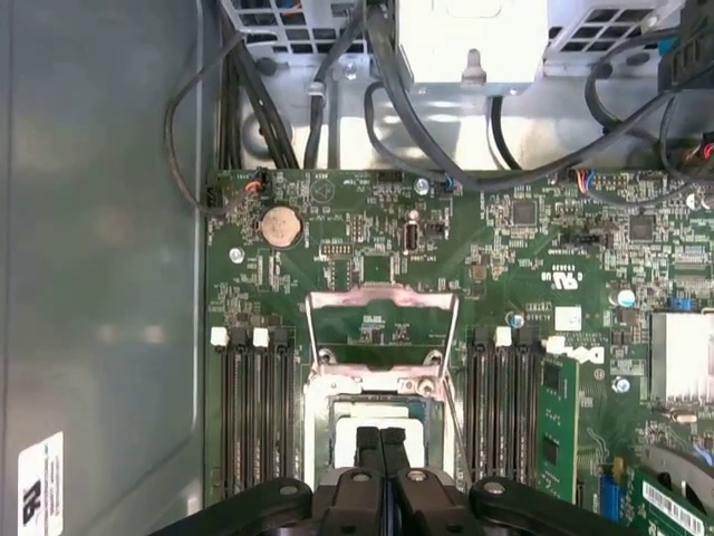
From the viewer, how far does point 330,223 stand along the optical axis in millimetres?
227

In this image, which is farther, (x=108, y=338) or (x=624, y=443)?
(x=624, y=443)

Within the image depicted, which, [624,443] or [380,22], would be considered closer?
[380,22]

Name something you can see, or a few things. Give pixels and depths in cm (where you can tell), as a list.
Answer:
- motherboard (368, 223): 22.6 cm
- cpu cover (379, 297)

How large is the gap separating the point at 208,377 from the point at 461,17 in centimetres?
19.5

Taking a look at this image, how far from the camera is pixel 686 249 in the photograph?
0.718 feet

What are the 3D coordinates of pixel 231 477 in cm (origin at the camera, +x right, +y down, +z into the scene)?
(-6.3, 10.5, 22.6)

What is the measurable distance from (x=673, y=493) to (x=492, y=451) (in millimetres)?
74

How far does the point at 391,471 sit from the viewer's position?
0.12 m

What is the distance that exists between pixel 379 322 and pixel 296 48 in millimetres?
147

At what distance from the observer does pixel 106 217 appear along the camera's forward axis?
142mm

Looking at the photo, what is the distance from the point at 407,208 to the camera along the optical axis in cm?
22.5

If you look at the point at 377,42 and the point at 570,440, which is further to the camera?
the point at 570,440

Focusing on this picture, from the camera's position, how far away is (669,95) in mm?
200

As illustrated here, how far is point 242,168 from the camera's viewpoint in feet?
0.80

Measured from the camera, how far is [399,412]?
0.714 feet

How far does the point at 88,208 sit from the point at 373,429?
115mm

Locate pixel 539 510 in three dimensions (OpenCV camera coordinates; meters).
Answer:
(0.039, 0.051, 0.093)
